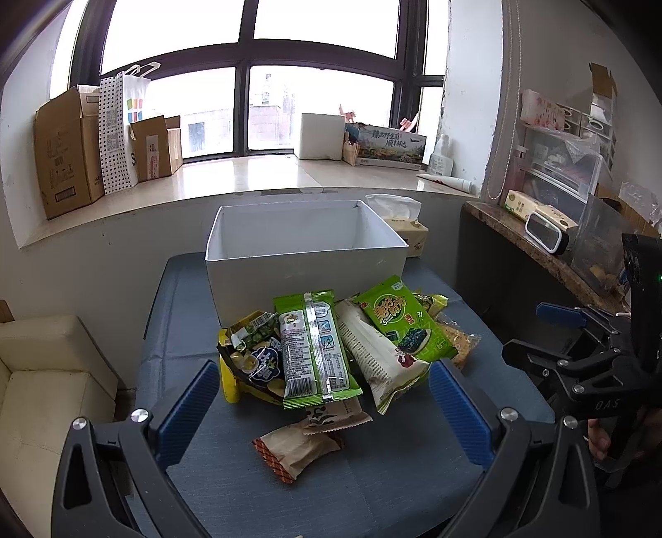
From where the camera sits, does the point at (170,285) lie nearer than the point at (238,92)? True or false?
True.
From where the camera sits, does the point at (492,218) lie nearer than the point at (334,440)? True or false?
False.
From where the camera sits, does the point at (298,500) lie nearer than the point at (178,431)? True or false?
False.
please estimate depth for the point at (360,463)
The camera is 0.223 metres from the point at (360,463).
Give the 3D distance separating the point at (238,92) and the point at (360,463).
It comes to 1.145 metres.
